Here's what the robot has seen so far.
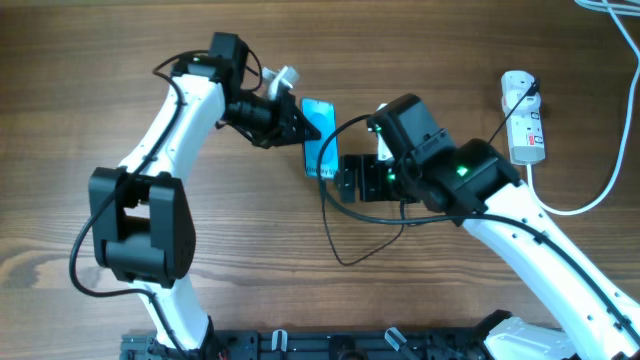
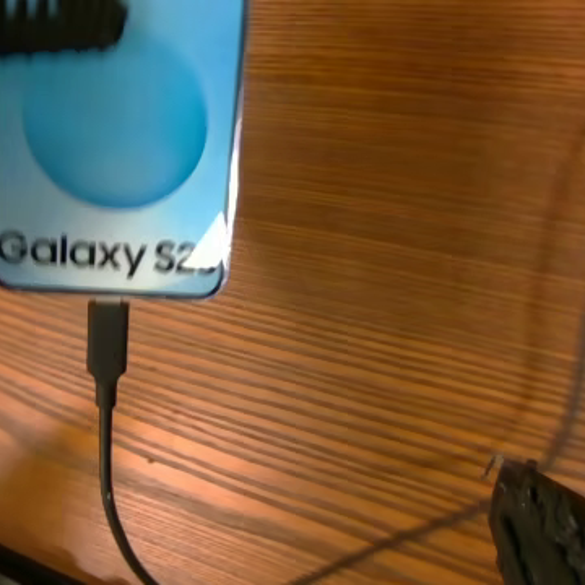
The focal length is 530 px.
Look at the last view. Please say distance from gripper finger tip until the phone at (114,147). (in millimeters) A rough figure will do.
97
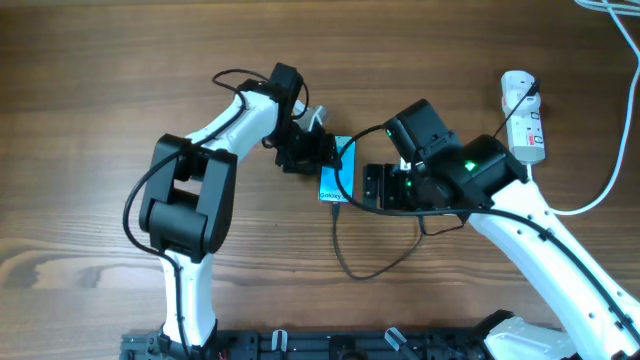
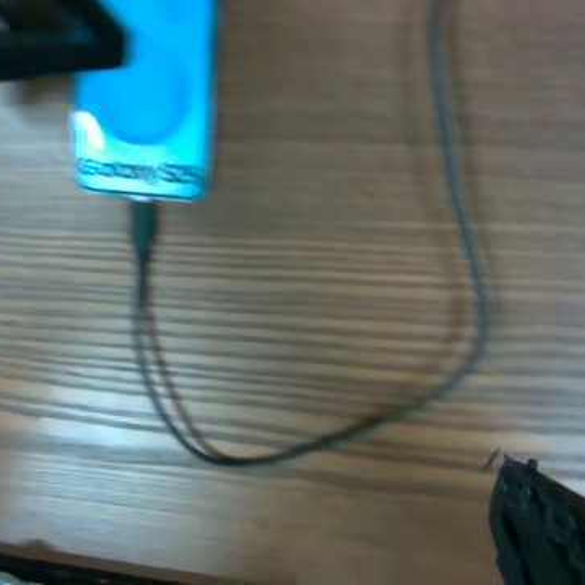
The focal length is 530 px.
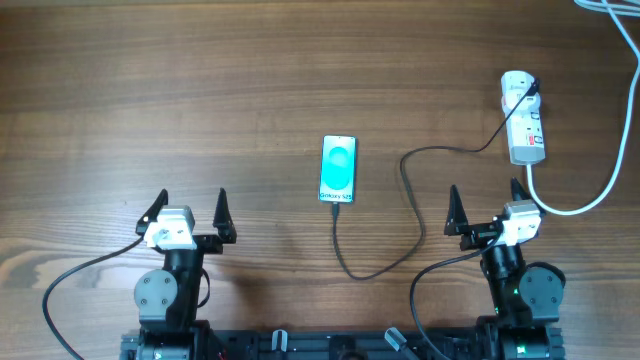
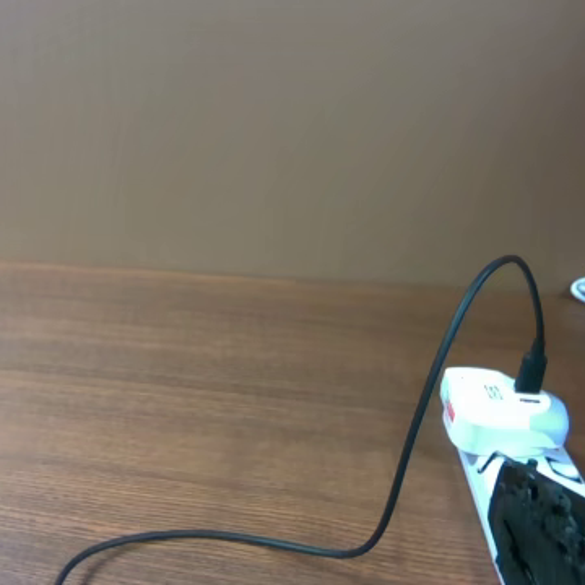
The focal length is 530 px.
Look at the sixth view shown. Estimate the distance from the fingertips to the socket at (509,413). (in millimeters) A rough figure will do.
287
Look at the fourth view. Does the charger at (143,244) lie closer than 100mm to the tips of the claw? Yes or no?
No
